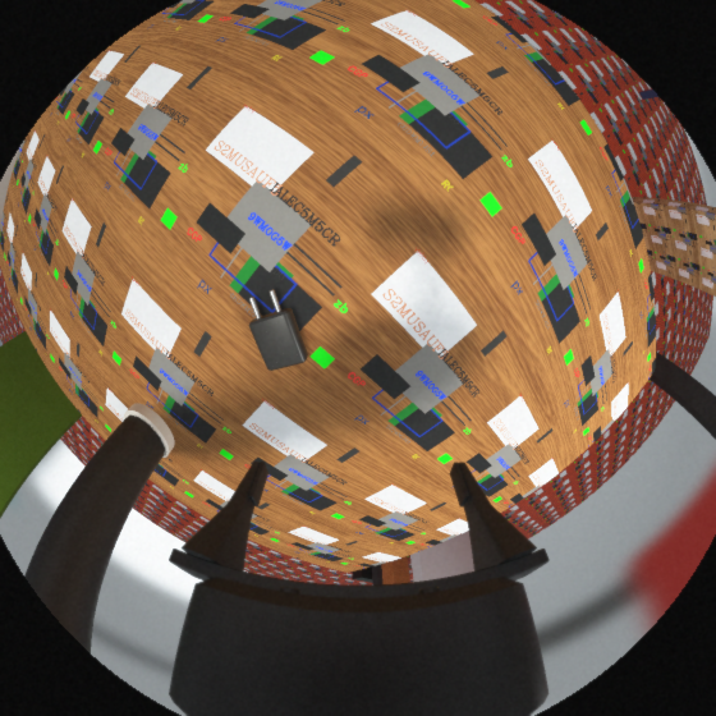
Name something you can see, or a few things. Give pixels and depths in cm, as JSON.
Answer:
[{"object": "charger", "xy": [278, 336], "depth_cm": 19.3}]

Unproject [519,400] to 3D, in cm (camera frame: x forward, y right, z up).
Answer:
(24.7, 19.1, -5.1)

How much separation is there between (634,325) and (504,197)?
308 millimetres

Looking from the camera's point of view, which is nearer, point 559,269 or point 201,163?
point 201,163

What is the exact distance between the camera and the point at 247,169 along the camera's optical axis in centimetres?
14.5

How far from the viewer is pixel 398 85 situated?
0.366ft

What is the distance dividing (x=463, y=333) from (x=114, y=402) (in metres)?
0.48

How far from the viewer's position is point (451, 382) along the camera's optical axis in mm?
233

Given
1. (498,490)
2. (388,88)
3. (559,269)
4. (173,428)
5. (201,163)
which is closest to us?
(388,88)

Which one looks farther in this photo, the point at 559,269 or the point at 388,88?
the point at 559,269

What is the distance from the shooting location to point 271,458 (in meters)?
0.28

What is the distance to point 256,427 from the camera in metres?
0.26

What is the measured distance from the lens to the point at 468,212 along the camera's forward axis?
16.4 centimetres

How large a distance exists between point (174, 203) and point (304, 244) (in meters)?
0.14

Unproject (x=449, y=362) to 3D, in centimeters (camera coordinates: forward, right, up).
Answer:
(22.3, 8.6, -0.4)

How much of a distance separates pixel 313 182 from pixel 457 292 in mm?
147

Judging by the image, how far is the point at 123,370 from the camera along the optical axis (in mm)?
224

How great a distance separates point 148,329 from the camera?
20.2 centimetres
